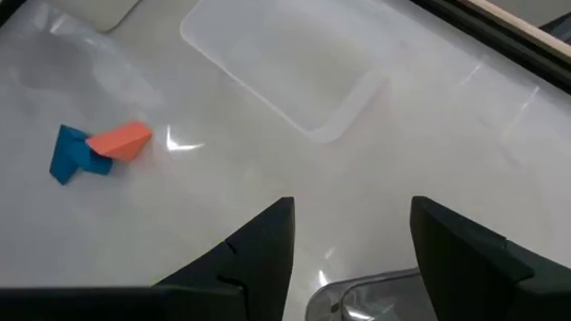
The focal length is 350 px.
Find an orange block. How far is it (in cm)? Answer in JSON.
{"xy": [118, 143], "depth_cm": 35.9}
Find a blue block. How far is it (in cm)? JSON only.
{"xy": [94, 163], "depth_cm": 36.7}
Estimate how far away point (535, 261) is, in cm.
6.7
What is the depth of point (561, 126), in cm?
30.7
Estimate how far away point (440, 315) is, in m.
0.088
